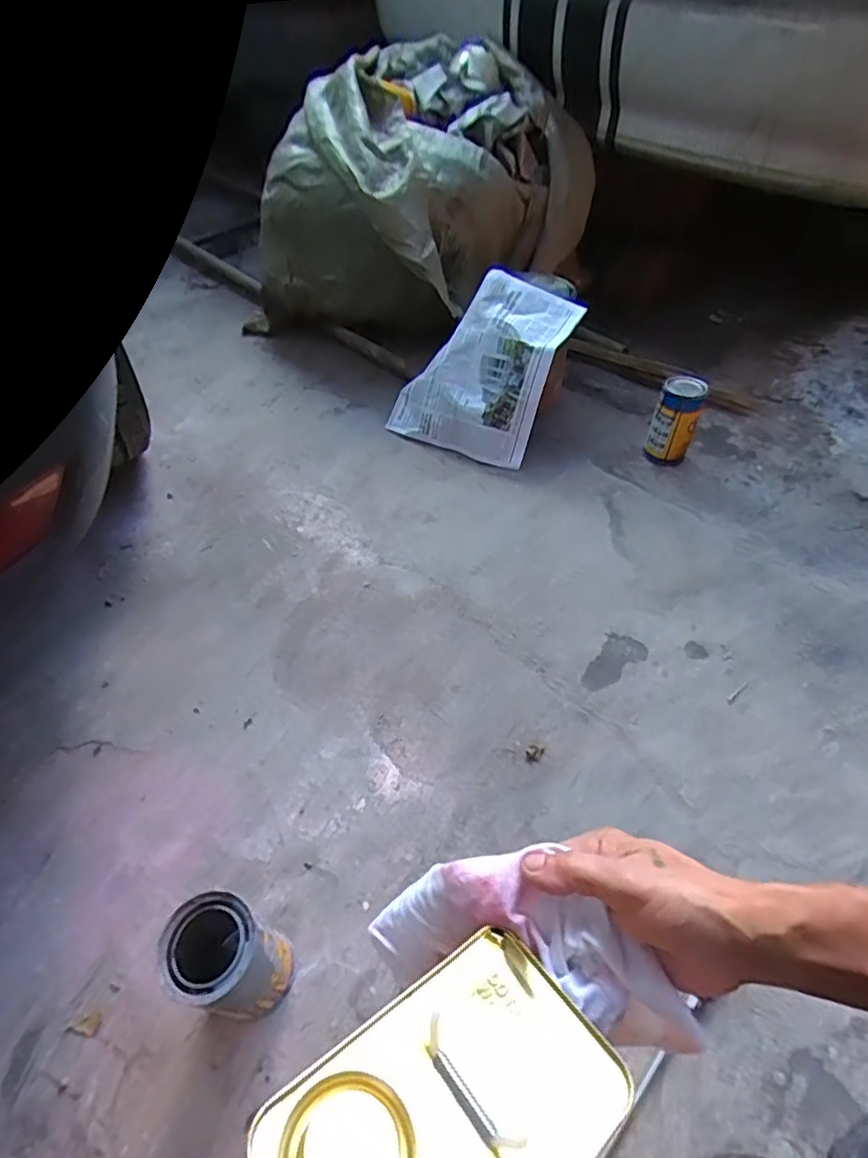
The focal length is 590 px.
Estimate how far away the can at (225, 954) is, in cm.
48.4
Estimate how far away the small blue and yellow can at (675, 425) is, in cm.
99.5
